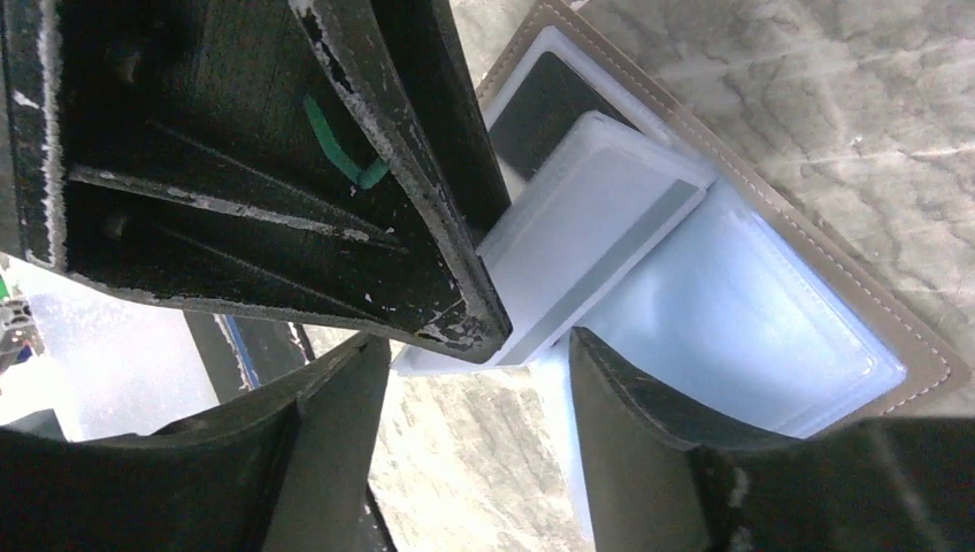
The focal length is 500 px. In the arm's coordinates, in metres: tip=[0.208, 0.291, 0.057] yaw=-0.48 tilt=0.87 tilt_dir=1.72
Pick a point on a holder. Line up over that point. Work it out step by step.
Holder: pixel (805, 230)
Going straight down, the gripper lands at: (552, 302)
Offset right in the image ≈ 0.079 m
Offset up in the image ≈ 0.032 m
Image right, in the arm's axes = (cos(yaw), sin(yaw)) = (cos(-0.48), sin(-0.48)) = (0.887, -0.462)
Image up, in the arm's axes = (-sin(yaw), cos(yaw)) = (0.462, 0.887)
Move = offset right × image right + offset up × image up = 0.079 × (0.887, -0.462) + 0.032 × (0.462, 0.887) = (0.085, -0.008) m
Goal = tip + move = (0.208, 0.291) + (0.085, -0.008) = (0.293, 0.283) m
Distance to move = √(0.085² + (-0.008)²) = 0.085 m
Lined up already (within 0.02 m)? 0.085 ≥ 0.02, so no
